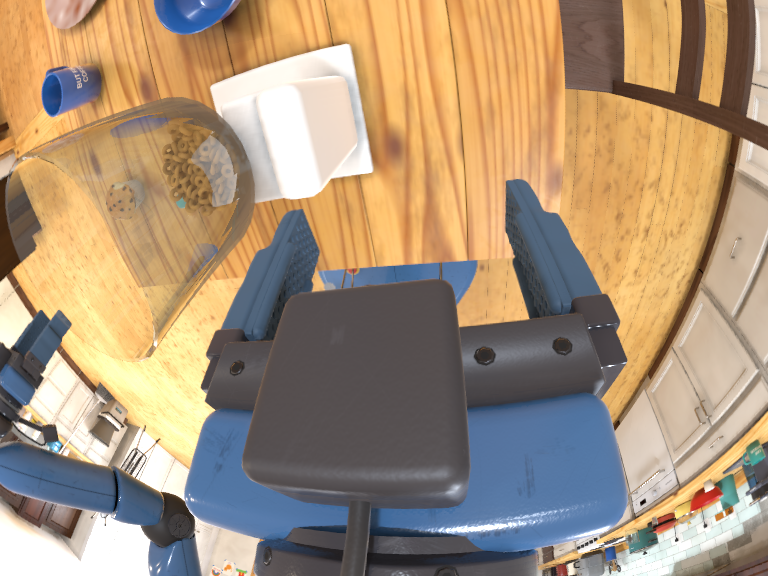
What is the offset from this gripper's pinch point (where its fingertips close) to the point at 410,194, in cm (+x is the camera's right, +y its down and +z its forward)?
(2.7, -9.8, 30.1)

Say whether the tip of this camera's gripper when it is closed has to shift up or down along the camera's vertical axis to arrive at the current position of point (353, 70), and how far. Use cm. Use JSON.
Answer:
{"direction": "up", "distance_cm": 23.5}

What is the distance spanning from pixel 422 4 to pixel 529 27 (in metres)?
0.13

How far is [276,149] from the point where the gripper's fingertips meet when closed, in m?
0.15

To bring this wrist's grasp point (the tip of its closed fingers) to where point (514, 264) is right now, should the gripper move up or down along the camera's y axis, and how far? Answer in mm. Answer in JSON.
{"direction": "down", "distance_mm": 24}

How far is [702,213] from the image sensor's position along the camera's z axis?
3.416ft

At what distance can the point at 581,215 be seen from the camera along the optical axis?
1.18m

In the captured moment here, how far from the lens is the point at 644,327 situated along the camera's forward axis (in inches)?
58.94

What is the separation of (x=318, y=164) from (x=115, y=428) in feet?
15.20

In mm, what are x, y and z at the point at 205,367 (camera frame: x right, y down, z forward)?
(-1316, 586, 2153)

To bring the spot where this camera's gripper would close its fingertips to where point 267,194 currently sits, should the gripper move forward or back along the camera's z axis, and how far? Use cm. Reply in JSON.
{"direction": "forward", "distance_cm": 12.3}

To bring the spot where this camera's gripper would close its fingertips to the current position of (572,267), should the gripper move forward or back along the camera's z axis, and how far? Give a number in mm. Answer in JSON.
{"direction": "back", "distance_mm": 63}

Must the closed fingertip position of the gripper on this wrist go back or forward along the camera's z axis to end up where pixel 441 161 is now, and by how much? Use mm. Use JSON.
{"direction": "forward", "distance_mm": 266}

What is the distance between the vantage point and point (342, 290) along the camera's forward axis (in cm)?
5.9

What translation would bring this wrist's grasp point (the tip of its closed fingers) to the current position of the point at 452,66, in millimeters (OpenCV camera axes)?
(74, -240, 186)

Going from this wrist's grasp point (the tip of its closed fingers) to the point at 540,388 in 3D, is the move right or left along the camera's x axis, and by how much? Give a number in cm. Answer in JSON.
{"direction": "right", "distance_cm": 2.1}

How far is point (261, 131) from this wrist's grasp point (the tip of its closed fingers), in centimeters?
17.1

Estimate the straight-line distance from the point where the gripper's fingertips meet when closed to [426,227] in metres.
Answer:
0.34

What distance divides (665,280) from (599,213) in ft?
2.12

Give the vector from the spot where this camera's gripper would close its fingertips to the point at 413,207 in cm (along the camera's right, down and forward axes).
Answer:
(3.2, -8.2, 31.3)
